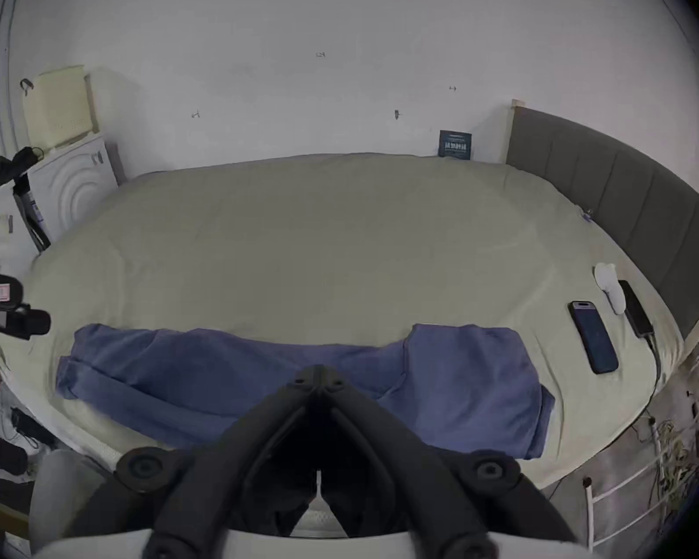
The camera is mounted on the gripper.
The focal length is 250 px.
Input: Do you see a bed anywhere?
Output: Yes.
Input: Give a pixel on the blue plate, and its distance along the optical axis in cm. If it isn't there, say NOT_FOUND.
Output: NOT_FOUND
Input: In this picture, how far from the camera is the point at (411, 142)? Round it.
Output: 105 centimetres.
